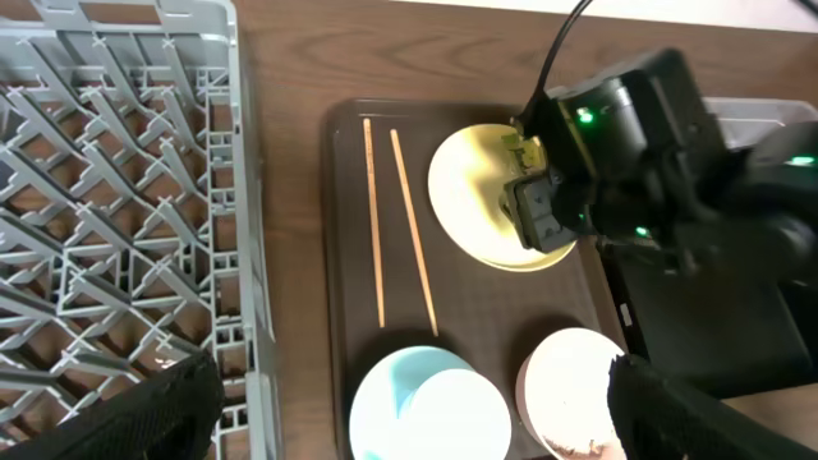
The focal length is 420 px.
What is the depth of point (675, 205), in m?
0.239
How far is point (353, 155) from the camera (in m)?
0.464
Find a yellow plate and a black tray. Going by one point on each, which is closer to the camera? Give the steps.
Yellow plate: at (473, 165), depth ≈ 48.9 cm
Black tray: at (501, 308), depth ≈ 43.0 cm
Compare the depths: 43.0 < 48.9
Closer to the camera: black tray
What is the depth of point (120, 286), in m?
0.354
